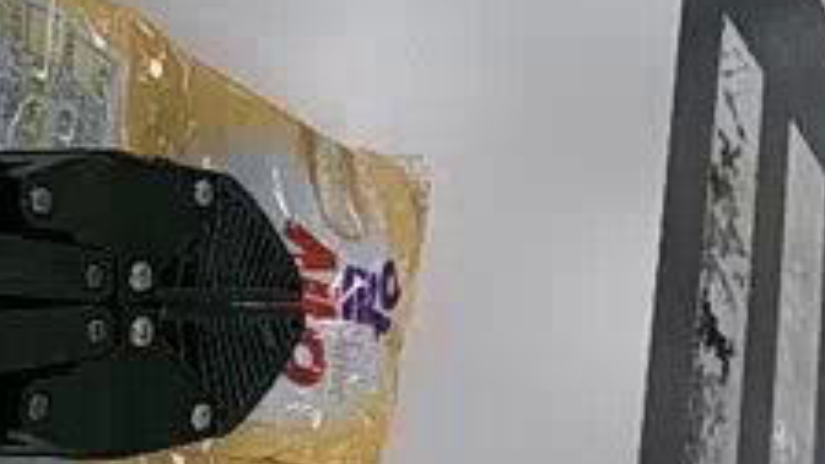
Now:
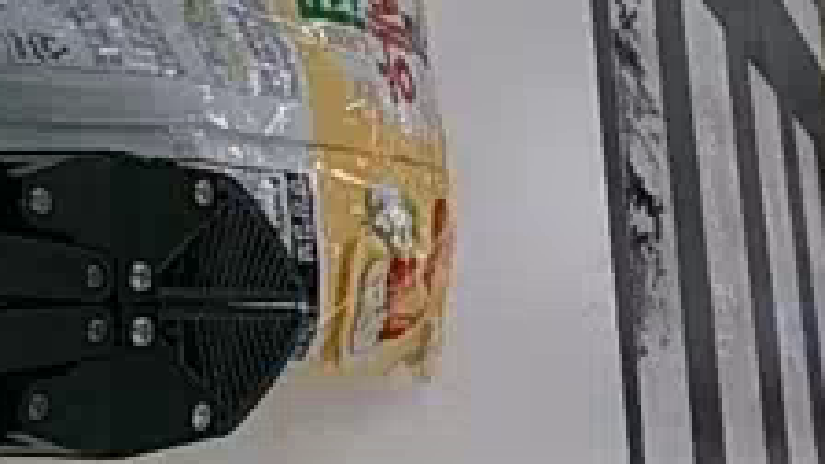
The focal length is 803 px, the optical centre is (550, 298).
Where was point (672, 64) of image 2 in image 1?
[768, 206]
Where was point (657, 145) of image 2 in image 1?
[739, 286]
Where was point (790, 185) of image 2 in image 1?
out of view
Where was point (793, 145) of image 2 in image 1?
out of view
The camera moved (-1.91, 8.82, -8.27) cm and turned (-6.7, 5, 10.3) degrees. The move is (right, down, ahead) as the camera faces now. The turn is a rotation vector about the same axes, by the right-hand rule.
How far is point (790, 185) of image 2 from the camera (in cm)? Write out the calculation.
In image 1: out of view, so can't triangulate
Depth by eye ≈ 452.6 cm
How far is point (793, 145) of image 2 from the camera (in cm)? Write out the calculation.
In image 1: out of view, so can't triangulate
Depth by eye ≈ 473.8 cm
